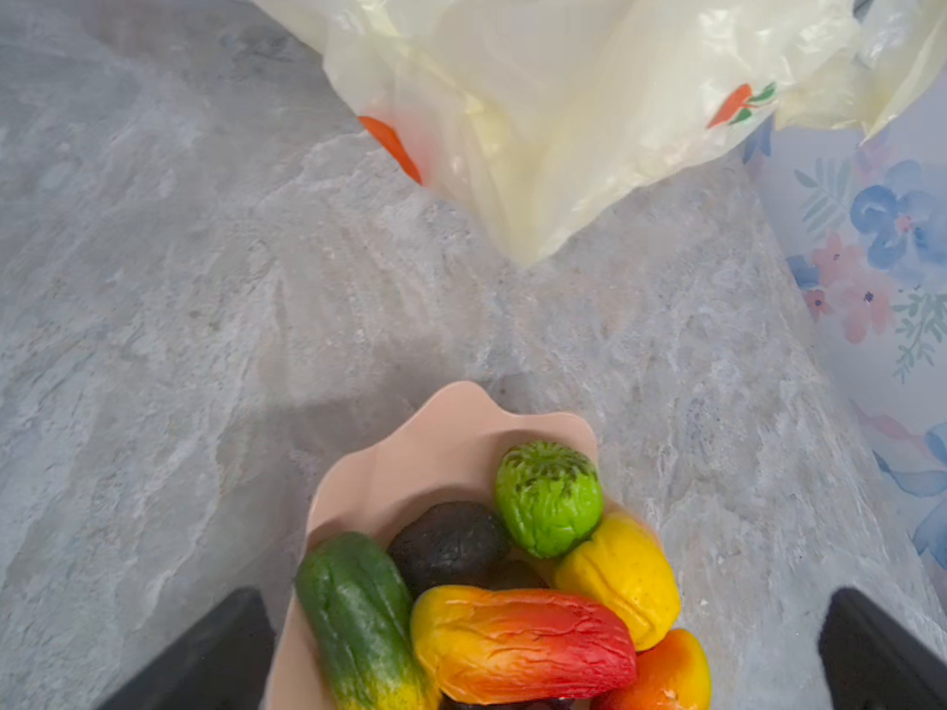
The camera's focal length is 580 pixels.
What's the minimum gripper opening that fits around the bumpy green ball at x=551, y=501? Round it.

6 cm

If I'm looking through this camera, how far away is the bumpy green ball at x=551, y=501? Round it.

35 cm

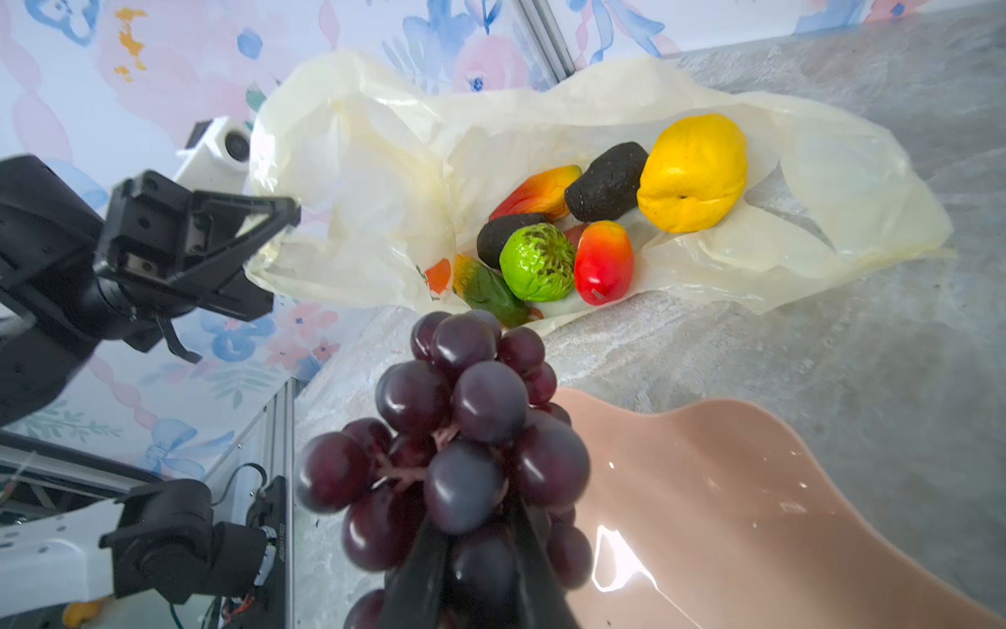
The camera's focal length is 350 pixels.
What's the minimum gripper opening that fits around the red fruit at x=605, y=258? Round it.

4 cm

If I'm looking through this camera, how far away is the yellow lemon at x=693, y=182? Round it.

25 cm

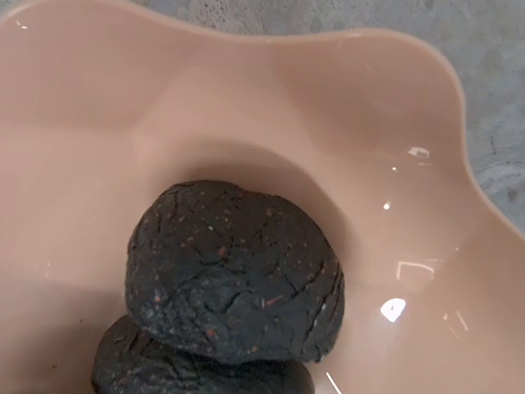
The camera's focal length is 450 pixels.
If I'm looking through this camera, how far away is the black avocado at x=235, y=277? Round it.

14 cm

